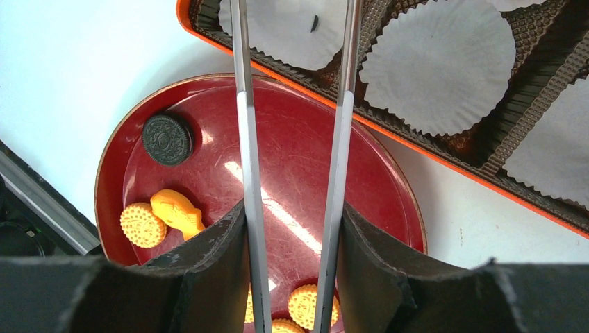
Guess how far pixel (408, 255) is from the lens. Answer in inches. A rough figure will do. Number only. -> 3
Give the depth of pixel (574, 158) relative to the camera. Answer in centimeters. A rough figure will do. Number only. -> 20
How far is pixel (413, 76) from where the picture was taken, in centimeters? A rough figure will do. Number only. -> 20
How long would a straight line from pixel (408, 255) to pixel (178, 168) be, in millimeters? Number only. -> 242
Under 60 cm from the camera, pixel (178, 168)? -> Yes.
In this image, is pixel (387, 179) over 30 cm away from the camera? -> No.
